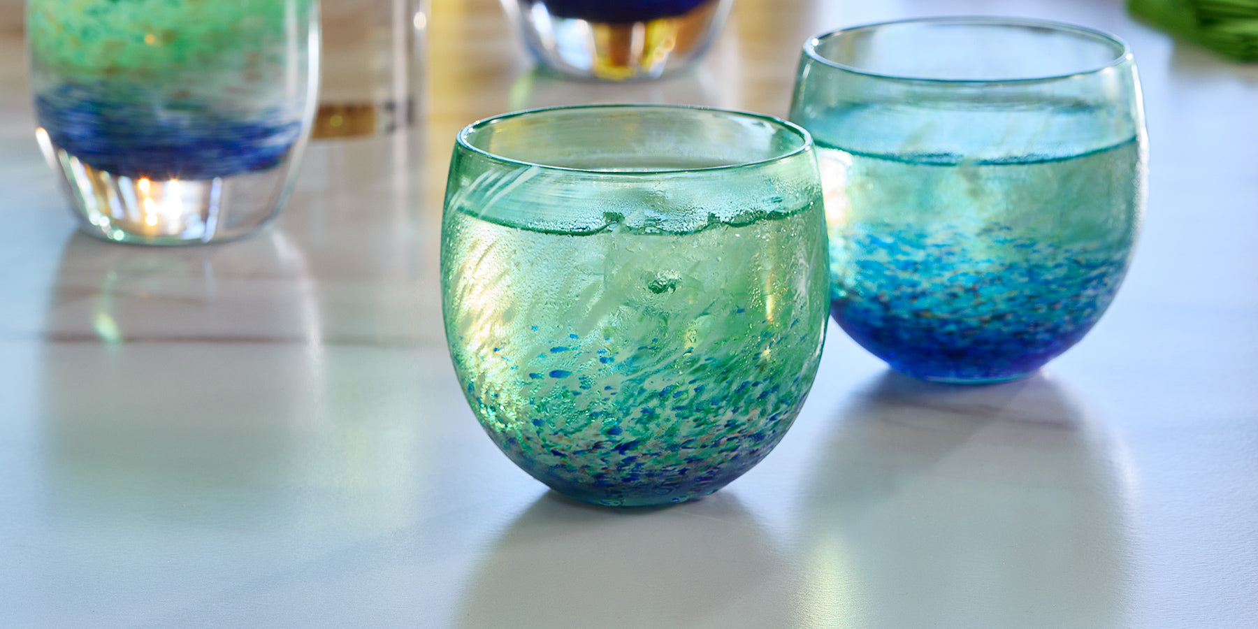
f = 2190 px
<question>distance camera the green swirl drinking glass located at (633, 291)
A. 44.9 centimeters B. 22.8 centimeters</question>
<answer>A</answer>
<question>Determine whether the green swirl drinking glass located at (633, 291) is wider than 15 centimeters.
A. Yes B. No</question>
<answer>B</answer>
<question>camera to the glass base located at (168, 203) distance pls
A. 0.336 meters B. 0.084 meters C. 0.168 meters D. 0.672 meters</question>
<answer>D</answer>
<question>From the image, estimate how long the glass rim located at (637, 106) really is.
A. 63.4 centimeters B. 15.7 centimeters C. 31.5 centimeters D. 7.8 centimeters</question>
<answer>D</answer>
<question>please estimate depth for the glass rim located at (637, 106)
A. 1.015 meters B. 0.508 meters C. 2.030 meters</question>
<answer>B</answer>
